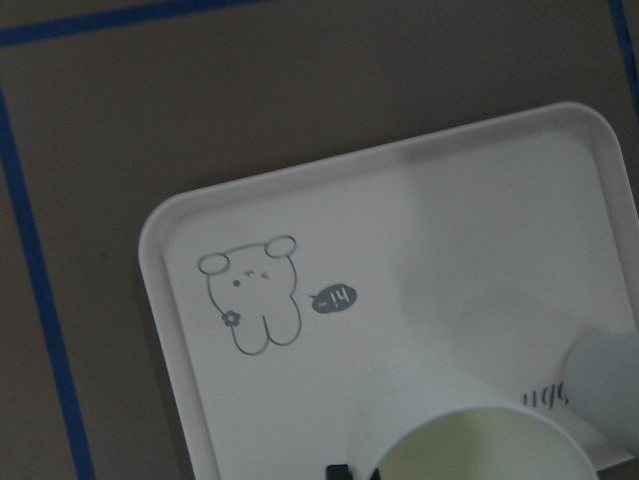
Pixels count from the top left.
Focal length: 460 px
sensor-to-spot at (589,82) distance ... 29.7 cm
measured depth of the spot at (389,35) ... 28.2 cm
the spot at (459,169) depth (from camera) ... 28.4 cm
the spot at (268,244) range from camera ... 26.9 cm
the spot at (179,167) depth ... 26.6 cm
